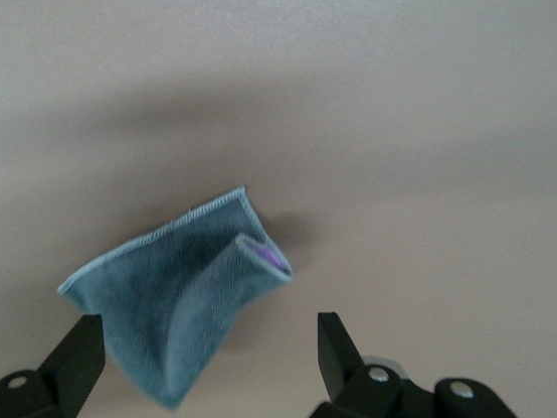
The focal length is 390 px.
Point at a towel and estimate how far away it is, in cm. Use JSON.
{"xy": [169, 291], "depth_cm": 30.6}
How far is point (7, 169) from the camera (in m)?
0.286
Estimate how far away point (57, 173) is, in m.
0.286
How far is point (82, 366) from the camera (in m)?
0.130
